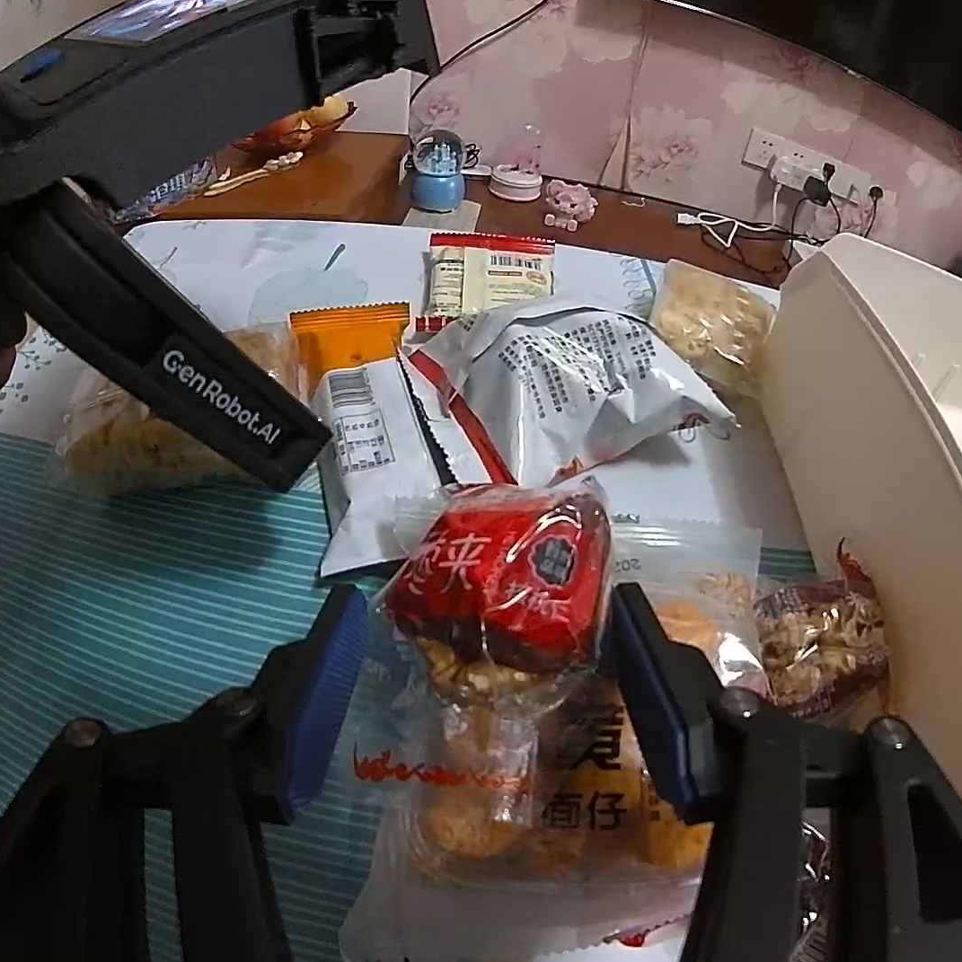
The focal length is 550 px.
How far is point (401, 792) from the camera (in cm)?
11.0
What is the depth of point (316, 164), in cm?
80.4
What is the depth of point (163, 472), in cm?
17.9
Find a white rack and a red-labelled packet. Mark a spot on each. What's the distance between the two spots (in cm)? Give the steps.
White rack: at (933, 463), depth ≈ 11.9 cm
Red-labelled packet: at (511, 579), depth ≈ 11.3 cm
Offset across the image ≈ 12.5 cm
Depth offset = 11.9 - 11.3 = 0.6 cm
Straight-line distance = sqrt(offset across the image^2 + depth offset^2) = sqrt(12.5^2 + 0.6^2) = 12.5 cm
